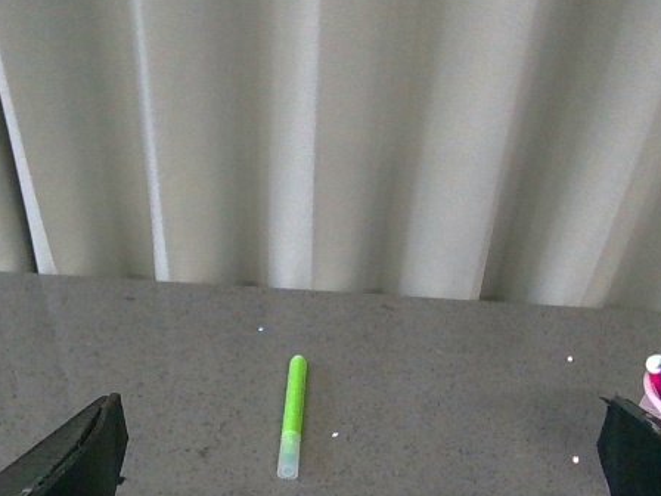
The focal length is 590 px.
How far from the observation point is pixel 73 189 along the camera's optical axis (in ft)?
2.048

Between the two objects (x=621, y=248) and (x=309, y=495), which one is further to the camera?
(x=621, y=248)

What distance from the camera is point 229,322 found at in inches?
23.75

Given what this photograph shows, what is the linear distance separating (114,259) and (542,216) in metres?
0.497

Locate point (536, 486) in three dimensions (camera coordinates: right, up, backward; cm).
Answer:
(15.6, -18.0, -43.7)

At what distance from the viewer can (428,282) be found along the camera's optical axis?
67.8 cm

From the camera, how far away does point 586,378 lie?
22.10 inches

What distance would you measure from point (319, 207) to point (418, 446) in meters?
0.266

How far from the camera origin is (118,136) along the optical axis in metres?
0.621

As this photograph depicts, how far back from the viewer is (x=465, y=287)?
2.218 ft

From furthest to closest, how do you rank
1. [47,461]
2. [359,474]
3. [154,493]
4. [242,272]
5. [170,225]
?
[242,272] → [170,225] → [359,474] → [154,493] → [47,461]

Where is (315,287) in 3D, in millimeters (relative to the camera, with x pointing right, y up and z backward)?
(-18, -45, -668)

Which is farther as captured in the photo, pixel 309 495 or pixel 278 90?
pixel 278 90

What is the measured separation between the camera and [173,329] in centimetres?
58.6

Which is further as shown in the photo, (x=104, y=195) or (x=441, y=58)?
(x=104, y=195)

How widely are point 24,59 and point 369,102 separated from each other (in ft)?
1.059

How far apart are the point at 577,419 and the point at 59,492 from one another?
0.516 meters

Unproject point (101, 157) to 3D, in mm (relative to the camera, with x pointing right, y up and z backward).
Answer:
(-246, 97, -629)

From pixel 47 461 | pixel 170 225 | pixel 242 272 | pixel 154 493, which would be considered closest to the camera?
pixel 47 461

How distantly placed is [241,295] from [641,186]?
43.8 cm

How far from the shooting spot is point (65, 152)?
1.977 ft

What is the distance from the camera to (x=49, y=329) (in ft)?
1.877

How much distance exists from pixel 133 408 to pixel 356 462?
192mm
